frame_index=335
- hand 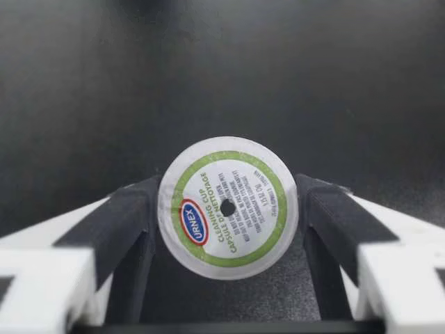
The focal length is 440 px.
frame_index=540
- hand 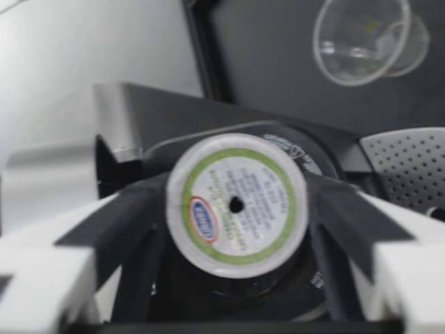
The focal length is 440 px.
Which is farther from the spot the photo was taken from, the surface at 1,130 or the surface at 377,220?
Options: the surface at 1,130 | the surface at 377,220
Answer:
the surface at 1,130
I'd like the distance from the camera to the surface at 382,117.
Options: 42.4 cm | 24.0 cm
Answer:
42.4 cm
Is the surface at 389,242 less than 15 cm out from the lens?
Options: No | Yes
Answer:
Yes
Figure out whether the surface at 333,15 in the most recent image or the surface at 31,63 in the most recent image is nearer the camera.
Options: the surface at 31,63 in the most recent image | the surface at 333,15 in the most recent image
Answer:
the surface at 333,15 in the most recent image
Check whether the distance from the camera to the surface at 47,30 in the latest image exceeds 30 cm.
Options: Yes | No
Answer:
Yes
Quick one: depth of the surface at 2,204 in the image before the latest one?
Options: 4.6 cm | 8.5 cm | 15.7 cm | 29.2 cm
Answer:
29.2 cm
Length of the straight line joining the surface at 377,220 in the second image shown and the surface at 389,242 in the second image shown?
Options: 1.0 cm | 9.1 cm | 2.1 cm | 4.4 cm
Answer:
1.0 cm
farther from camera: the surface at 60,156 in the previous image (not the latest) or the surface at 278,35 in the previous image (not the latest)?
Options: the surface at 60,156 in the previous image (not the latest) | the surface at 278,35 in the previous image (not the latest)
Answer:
the surface at 278,35 in the previous image (not the latest)
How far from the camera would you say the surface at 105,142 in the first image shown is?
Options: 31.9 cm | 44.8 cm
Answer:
31.9 cm
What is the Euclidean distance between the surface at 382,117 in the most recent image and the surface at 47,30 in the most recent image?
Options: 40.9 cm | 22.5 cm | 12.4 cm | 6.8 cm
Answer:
40.9 cm
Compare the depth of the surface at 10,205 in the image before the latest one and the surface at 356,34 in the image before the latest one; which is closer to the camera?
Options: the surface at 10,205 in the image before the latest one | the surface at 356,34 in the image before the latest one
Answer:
the surface at 10,205 in the image before the latest one
